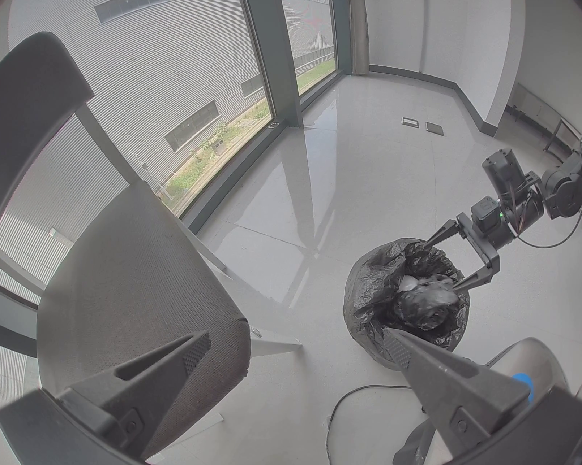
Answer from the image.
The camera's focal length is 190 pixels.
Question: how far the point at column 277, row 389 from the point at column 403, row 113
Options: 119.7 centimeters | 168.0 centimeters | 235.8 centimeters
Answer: 168.0 centimeters

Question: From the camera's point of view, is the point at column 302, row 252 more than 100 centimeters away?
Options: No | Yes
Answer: No

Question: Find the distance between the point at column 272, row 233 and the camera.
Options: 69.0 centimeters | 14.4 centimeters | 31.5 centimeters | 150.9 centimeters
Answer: 69.0 centimeters

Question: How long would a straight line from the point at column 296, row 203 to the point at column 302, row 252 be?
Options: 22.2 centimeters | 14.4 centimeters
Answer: 22.2 centimeters

